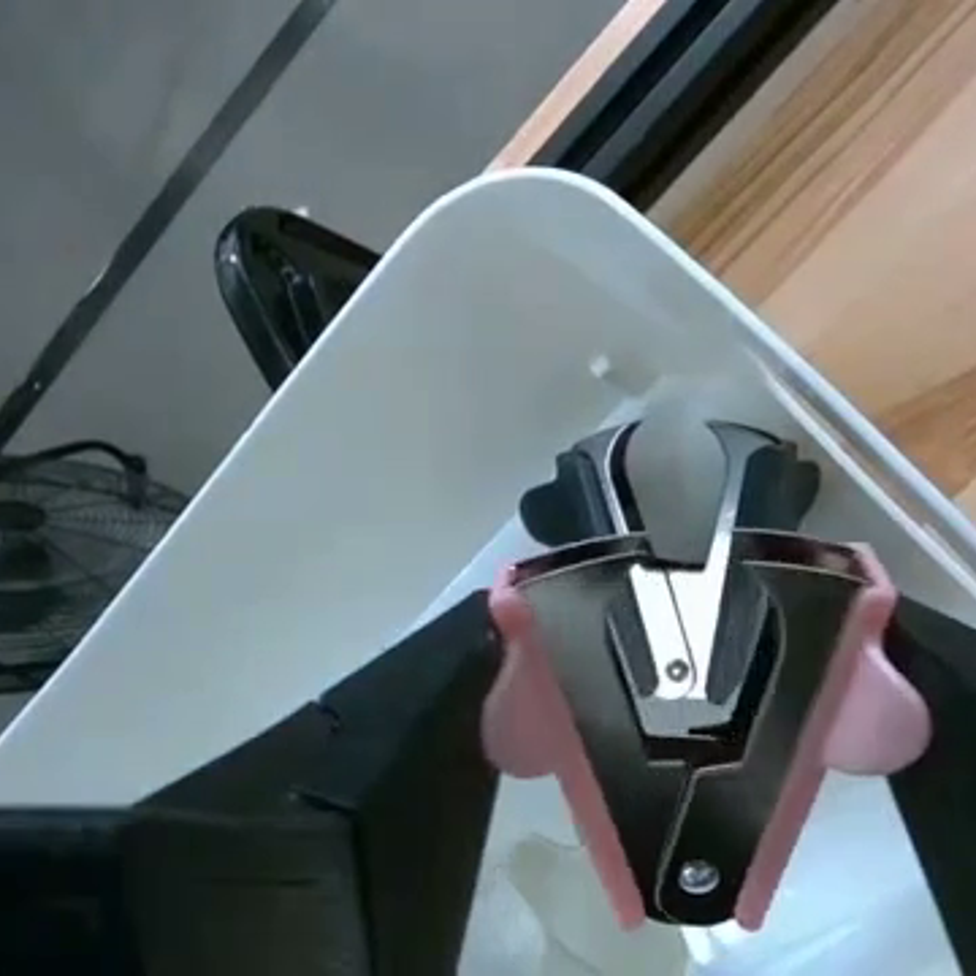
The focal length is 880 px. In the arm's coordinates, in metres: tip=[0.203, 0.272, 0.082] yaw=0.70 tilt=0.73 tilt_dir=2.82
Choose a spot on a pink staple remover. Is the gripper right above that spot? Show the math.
Pink staple remover: pixel (681, 665)
Spot straight below the gripper: (689, 648)
Offset right in the picture ≈ 0.005 m
Offset up in the picture ≈ -0.003 m
Picture right, in the arm's axes = (cos(yaw), sin(yaw)) = (cos(0.70), sin(0.70)) = (0.765, 0.644)
Picture up, in the arm's axes = (-sin(yaw), cos(yaw)) = (-0.644, 0.765)
Move = offset right · picture right + offset up · picture up = 0.005 · (0.765, 0.644) + (-0.003) · (-0.644, 0.765) = (0.006, 0.001) m
New position = tip + move = (0.203, 0.272) + (0.006, 0.001) = (0.209, 0.273) m
Length of the move = √(0.006² + 0.001²) = 0.006 m
Lined up (within 0.02 m)? 0.006 < 0.02, so yes
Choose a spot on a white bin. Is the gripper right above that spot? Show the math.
White bin: pixel (413, 408)
Spot straight below the gripper: (689, 648)
Offset right in the picture ≈ -0.053 m
Offset up in the picture ≈ 0.044 m
Picture right, in the arm's axes = (cos(yaw), sin(yaw)) = (cos(0.70), sin(0.70)) = (0.765, 0.644)
Picture up, in the arm's axes = (-sin(yaw), cos(yaw)) = (-0.644, 0.765)
Move = offset right · picture right + offset up · picture up = -0.053 · (0.765, 0.644) + 0.044 · (-0.644, 0.765) = (-0.069, 0.000) m
New position = tip + move = (0.203, 0.272) + (-0.069, 0.000) = (0.134, 0.272) m
Length of the move = √((-0.069)² + 0.000²) = 0.069 m
Lined up (within 0.02 m)? 0.069 ≥ 0.02, so no
